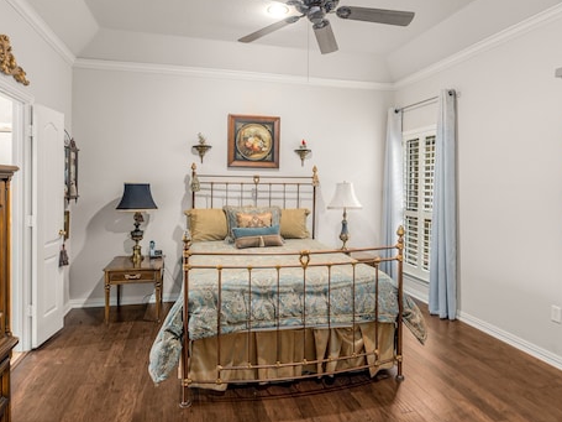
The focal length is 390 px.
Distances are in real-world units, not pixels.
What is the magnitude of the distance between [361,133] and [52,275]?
4132 mm

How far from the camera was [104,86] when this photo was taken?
15.2ft

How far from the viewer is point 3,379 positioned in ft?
6.40

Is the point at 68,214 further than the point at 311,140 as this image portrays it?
No

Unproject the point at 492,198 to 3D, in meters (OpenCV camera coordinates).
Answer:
(2.08, -0.13, 3.87)

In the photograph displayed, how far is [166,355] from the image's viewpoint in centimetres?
258

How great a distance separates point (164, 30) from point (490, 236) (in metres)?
4.09

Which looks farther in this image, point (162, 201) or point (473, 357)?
point (162, 201)

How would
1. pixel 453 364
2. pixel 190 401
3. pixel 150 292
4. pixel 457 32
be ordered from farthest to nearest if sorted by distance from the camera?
pixel 150 292, pixel 457 32, pixel 453 364, pixel 190 401

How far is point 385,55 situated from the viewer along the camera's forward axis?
5.15 metres

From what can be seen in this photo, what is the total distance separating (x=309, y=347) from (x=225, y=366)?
629 millimetres

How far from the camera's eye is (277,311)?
2.82 meters

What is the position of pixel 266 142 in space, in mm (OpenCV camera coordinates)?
(-197, -905, 5143)

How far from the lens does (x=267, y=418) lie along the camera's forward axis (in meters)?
2.54

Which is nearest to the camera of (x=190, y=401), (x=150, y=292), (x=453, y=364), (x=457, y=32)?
(x=190, y=401)

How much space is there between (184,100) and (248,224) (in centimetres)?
182

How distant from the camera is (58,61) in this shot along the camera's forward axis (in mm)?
4037

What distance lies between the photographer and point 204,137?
4.96 m

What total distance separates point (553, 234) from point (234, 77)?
3.87 meters

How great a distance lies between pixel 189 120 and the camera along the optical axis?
4.92 meters

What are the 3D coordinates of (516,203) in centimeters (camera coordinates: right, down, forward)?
(216, -7, 360)

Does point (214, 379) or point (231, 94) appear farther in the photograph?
point (231, 94)

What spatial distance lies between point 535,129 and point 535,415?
7.33 ft
